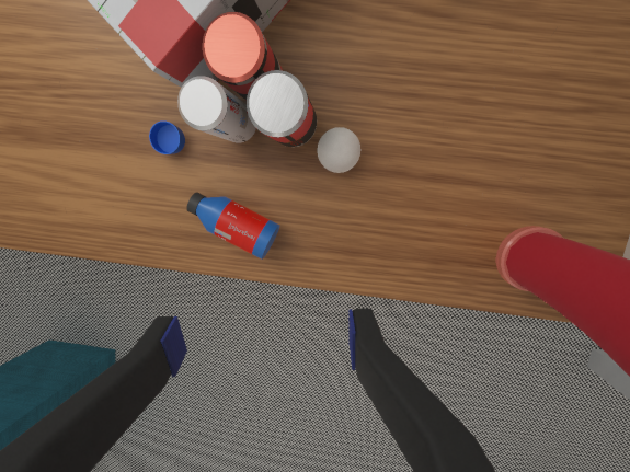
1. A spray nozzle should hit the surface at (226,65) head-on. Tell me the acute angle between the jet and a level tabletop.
about 90°
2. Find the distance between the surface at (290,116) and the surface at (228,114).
about 0.067 metres
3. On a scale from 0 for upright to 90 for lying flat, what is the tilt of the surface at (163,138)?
about 89°
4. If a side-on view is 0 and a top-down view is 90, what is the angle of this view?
about 80°
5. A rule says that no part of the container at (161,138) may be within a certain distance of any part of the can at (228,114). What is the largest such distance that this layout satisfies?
about 0.052 metres
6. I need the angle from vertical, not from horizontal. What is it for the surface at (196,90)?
about 90°
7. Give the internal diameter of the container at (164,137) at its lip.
about 0.041 metres
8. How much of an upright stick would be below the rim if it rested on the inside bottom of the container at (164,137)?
about 0.016 metres
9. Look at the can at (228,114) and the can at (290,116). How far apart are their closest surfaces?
about 0.017 metres
